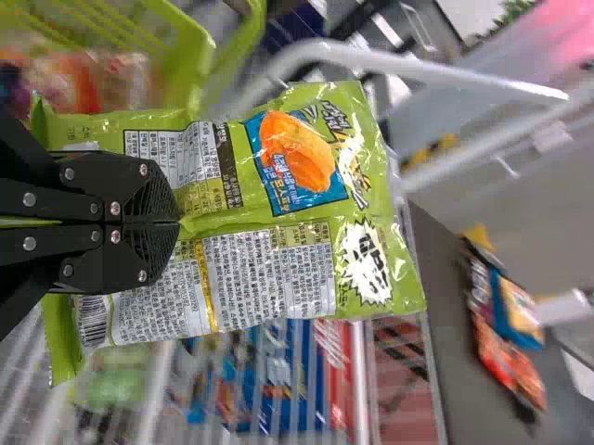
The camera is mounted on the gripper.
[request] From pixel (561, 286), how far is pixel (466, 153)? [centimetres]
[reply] 174.2 centimetres
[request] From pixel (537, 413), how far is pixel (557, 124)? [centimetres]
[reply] 111.6 centimetres
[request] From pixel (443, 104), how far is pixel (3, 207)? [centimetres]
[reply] 217.7 centimetres
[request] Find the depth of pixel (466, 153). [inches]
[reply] 18.4 inches
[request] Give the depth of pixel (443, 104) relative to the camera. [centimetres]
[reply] 198.9 centimetres
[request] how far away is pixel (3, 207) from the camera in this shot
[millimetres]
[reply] 86 millimetres
